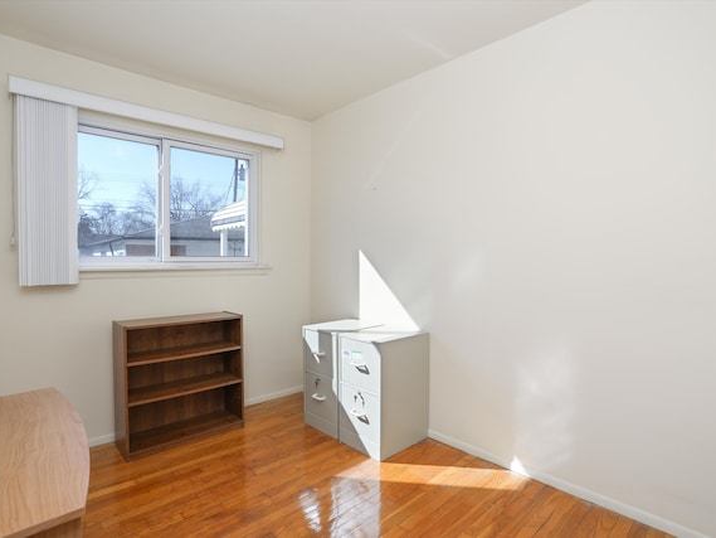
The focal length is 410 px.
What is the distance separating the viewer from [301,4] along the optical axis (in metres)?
2.11

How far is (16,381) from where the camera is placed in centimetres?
254

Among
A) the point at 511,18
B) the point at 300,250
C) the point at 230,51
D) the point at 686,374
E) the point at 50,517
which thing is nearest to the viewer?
the point at 50,517

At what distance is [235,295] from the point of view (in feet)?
11.3

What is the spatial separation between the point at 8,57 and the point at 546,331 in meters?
3.51

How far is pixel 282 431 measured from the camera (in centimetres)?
298

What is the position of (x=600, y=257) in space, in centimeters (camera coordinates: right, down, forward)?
(124, -6, 203)

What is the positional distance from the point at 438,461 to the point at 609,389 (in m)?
1.09

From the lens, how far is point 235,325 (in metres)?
3.13

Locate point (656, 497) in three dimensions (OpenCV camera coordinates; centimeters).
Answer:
(140, 107, 186)

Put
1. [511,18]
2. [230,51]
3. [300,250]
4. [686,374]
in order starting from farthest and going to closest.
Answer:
1. [300,250]
2. [230,51]
3. [511,18]
4. [686,374]

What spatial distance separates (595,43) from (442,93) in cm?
96

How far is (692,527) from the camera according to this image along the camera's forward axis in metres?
1.76

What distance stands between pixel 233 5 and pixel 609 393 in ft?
9.07

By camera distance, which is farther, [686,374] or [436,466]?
[436,466]

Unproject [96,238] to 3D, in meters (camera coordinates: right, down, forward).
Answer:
(-1.81, -0.21, 2.87)

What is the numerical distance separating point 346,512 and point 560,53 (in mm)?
2639

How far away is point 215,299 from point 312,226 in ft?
3.75

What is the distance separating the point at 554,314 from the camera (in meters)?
2.21

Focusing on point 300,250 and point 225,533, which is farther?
point 300,250

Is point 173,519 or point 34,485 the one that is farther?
point 173,519

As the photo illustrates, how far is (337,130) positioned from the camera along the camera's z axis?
3.61 meters

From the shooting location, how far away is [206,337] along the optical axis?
321 cm
